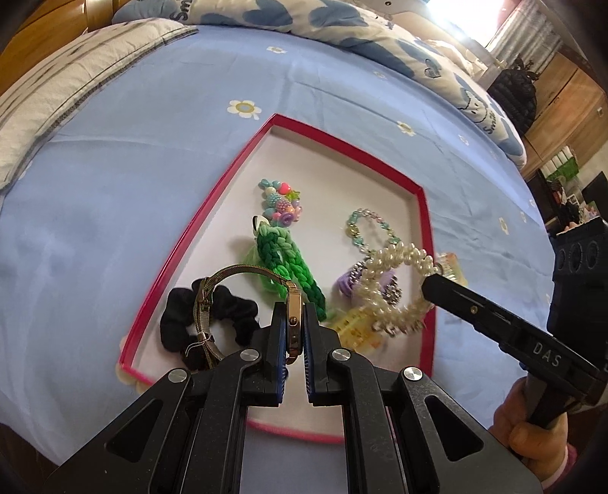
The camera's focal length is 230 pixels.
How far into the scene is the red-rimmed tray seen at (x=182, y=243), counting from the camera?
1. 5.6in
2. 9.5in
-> 1
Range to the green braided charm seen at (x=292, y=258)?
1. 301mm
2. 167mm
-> 2
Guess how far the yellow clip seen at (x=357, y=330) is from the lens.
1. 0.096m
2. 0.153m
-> 2
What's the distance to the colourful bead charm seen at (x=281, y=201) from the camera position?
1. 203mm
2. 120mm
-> 1
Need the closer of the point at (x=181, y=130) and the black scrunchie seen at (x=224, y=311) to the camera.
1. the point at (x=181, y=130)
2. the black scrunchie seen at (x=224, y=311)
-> 2
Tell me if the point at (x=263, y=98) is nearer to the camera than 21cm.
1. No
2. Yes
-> 1
